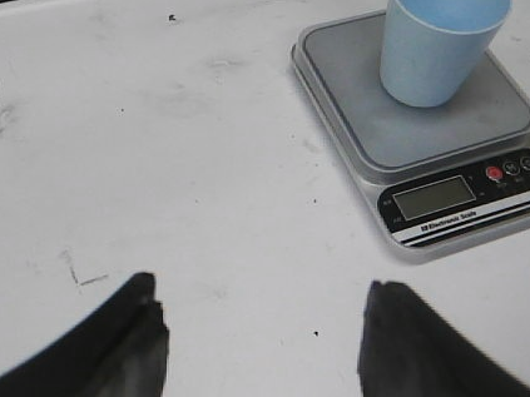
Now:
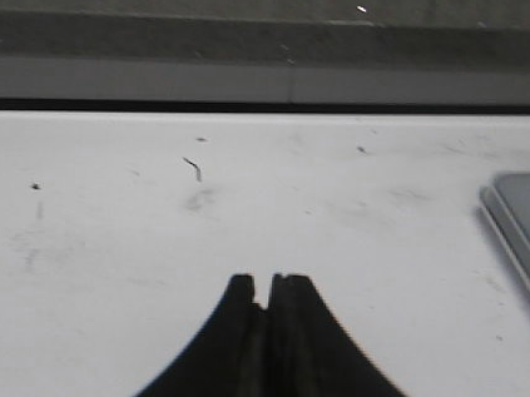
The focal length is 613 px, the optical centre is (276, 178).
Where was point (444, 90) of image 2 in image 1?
out of view
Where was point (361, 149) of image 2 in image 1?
[171, 17]
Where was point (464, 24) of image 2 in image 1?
out of view
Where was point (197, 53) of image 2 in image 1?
out of view
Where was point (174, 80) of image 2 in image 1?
out of view
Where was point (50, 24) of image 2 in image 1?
out of view
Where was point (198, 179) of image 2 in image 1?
out of view
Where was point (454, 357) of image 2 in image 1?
[275, 231]
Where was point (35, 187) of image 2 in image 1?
out of view
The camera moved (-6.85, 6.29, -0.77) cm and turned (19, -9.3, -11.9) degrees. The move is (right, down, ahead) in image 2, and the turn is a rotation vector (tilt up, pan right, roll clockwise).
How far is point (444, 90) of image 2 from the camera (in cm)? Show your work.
Match in image 1: out of view, so can't triangulate
Estimated depth: about 62.0 cm
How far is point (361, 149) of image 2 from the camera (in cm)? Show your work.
Match in image 1: (171, 17)
Lens distortion: small
Without the rotation = (171, 17) rotated by (-19, 9.3, 11.9) degrees = (287, 216)
Disparity in x = 287 - 361 = -74 px
Pixels from centre = 287 - 276 = 11 px
Depth = (focal length * move right - pixels from centre * move ahead) / disparity = (613 * (-6.85) - 11 * (-0.77)) / (-74) = (-4199.05 - (-8.47)) / (-74) = -4190.58 / (-74) = 56.6 cm
